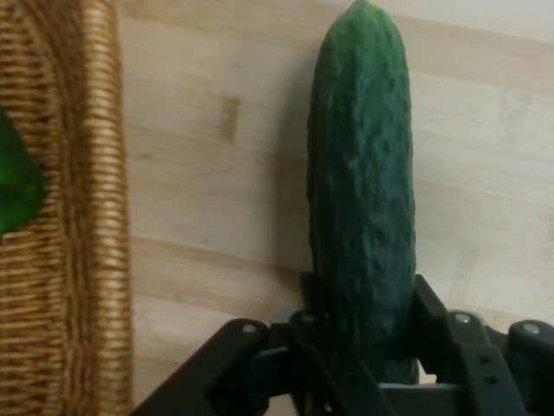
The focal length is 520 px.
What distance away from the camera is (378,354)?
0.486ft

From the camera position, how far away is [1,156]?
19.3 centimetres

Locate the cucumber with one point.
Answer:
(363, 190)
